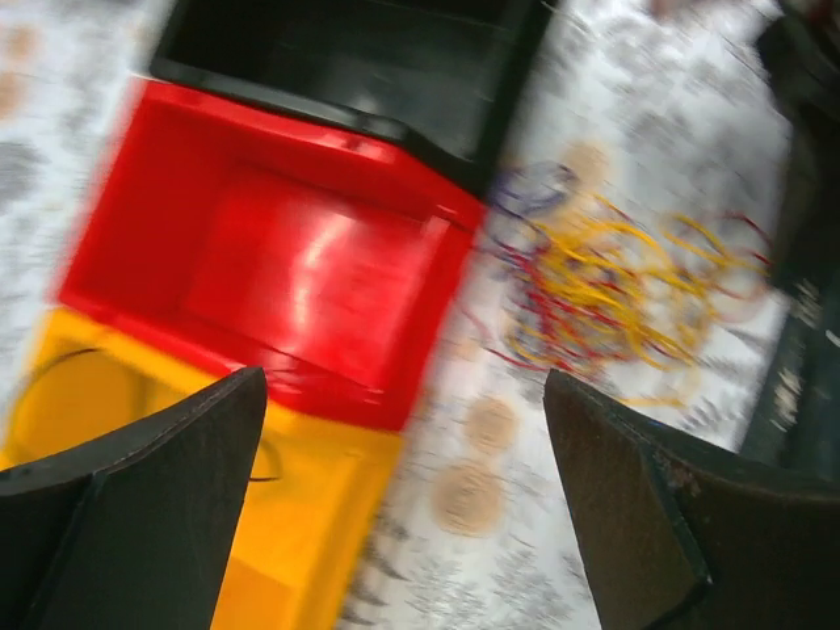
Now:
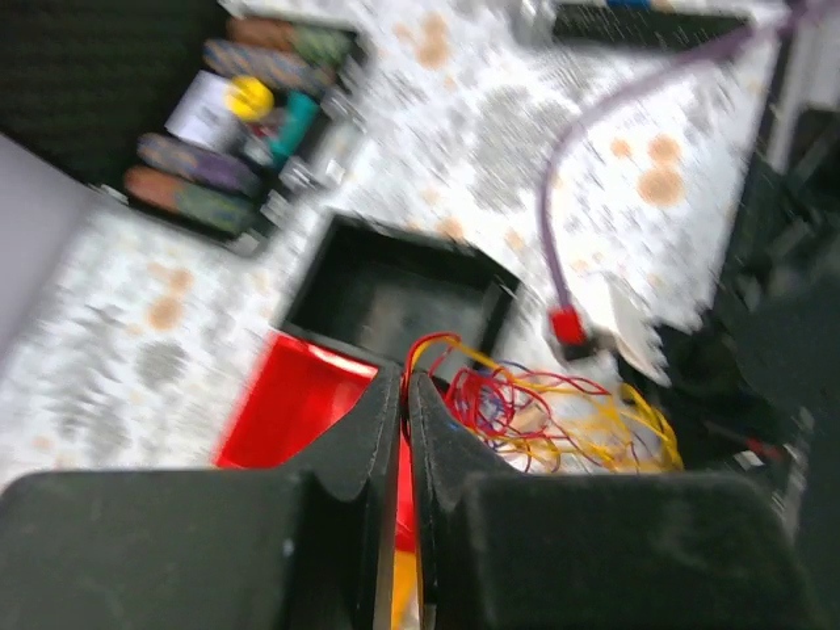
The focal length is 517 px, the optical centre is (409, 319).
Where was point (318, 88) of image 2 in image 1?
out of view
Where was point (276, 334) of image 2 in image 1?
[140, 83]
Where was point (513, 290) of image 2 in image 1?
[552, 5]
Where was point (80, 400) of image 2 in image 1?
out of view
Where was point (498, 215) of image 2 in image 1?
out of view
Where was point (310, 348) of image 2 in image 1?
[206, 102]
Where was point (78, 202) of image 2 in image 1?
out of view
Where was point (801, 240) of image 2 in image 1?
out of view
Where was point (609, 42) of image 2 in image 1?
out of view
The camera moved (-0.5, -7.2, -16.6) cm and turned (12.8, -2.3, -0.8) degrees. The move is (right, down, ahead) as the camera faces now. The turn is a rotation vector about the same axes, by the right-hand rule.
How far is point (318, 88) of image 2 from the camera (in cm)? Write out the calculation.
Match in image 1: out of view, so can't triangulate
Depth by eye ≈ 58.0 cm
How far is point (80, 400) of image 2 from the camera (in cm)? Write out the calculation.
Match in image 1: out of view, so can't triangulate
Depth by eye ≈ 56.3 cm
